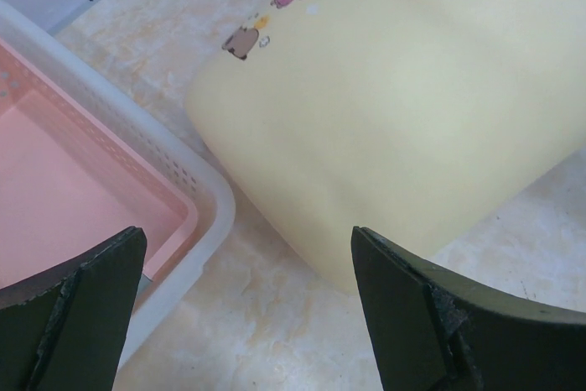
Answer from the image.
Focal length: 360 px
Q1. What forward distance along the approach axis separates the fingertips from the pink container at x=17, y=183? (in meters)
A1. 0.170 m

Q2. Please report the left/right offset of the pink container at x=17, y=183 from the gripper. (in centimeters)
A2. 24.5 cm left

